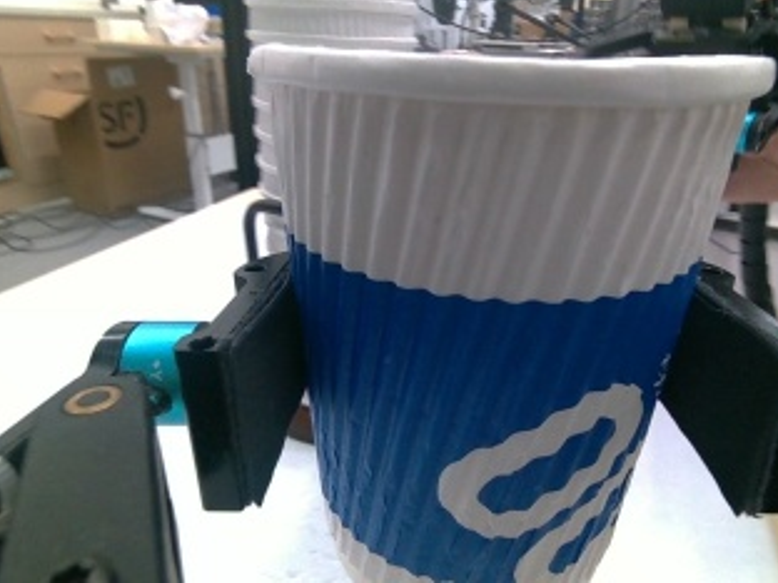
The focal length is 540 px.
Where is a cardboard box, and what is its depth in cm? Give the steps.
Position in the image: (120, 120)
Edges: (92, 60), (128, 207)
Size in pixels = √((128 - 92)² + (207 - 60)²) = 151 px
True size ≈ 61.6 cm
Depth = focal length × true size / size in pixels = 540 × 61.6 / 151 = 220.3 cm
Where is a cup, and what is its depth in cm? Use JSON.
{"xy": [502, 183], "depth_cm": 5.3}
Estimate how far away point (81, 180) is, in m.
2.384
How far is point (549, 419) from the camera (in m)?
0.066
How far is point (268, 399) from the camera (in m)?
0.078
